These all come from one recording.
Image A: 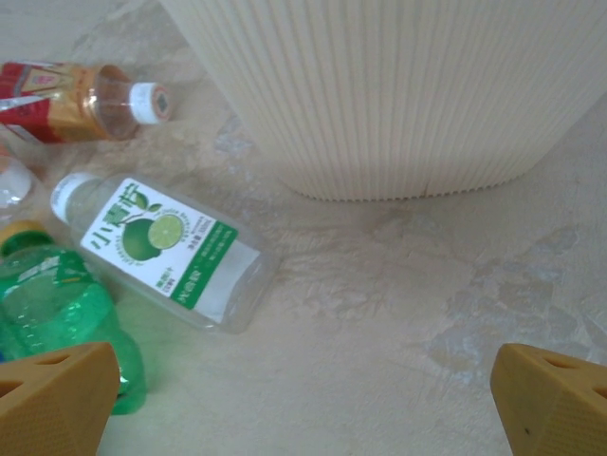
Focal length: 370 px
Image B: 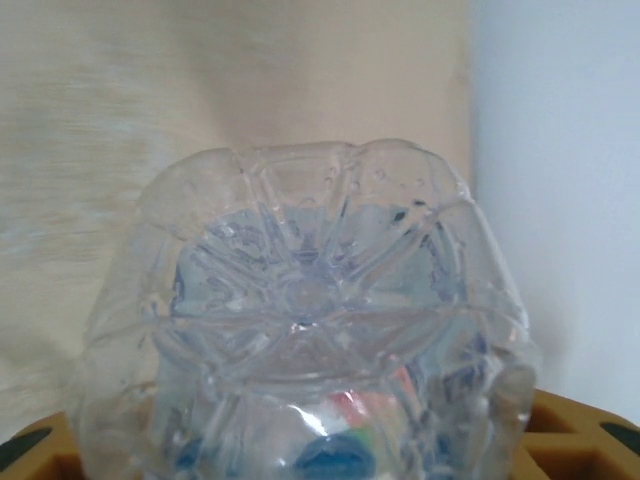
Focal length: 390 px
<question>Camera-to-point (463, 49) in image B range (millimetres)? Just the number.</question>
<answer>406</answer>
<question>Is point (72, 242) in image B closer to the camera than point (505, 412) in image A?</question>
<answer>no</answer>
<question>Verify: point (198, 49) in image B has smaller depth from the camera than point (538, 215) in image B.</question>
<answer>yes</answer>
